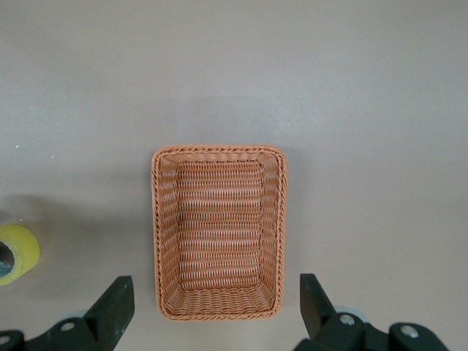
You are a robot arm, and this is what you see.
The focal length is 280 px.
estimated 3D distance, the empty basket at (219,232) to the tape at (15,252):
15.3 inches
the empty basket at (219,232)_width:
9.5 inches
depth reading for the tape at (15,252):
20.9 inches
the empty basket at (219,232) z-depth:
22.9 inches
